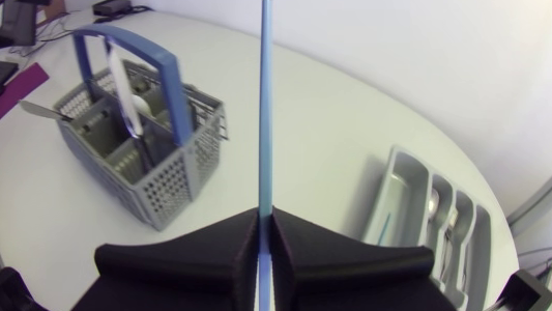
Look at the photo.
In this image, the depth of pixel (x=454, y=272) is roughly 0.278 m.
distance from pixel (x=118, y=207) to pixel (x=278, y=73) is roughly 0.467 m
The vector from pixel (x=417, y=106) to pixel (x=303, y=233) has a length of 0.700 m.
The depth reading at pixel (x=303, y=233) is 0.065 m.
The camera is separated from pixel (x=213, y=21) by 0.740 m.
